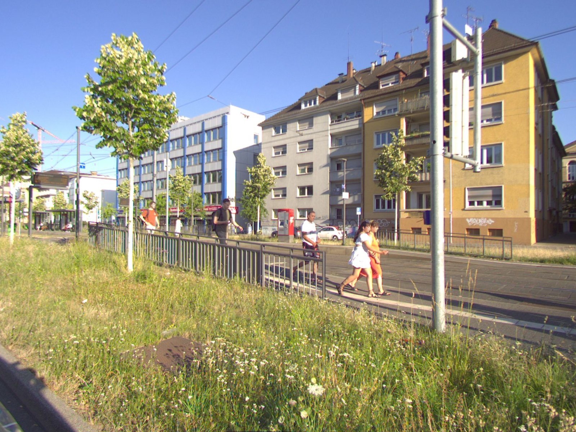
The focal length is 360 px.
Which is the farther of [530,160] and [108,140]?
[530,160]

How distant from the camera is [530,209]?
28.5 m

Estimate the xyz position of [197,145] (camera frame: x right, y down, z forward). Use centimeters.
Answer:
(-1515, -1135, 5899)

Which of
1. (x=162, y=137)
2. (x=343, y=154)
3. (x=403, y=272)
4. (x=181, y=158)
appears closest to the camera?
(x=162, y=137)

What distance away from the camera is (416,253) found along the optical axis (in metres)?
16.0

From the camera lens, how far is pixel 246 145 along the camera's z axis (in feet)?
190

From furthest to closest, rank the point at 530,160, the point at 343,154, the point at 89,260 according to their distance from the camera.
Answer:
the point at 343,154
the point at 530,160
the point at 89,260

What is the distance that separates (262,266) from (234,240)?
0.96m

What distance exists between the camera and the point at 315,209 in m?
43.9

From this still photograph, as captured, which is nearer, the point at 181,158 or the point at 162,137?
the point at 162,137

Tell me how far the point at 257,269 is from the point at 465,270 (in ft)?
25.1

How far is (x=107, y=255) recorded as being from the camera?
30.8 ft

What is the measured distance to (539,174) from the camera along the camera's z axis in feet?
108

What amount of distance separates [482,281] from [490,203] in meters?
29.3

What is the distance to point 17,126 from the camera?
46.8 ft

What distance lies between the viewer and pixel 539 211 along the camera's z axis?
32.9m

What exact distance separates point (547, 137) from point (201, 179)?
44.3 m

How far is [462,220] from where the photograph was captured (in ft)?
103

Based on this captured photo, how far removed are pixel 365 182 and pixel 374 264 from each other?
33532 millimetres

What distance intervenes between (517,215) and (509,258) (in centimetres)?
1652

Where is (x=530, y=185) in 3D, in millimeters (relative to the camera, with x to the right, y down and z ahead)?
(18396, -2243, 28582)

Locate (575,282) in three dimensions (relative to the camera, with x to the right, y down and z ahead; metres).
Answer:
(6.88, 1.56, 9.08)

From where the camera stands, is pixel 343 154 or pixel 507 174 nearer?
pixel 507 174
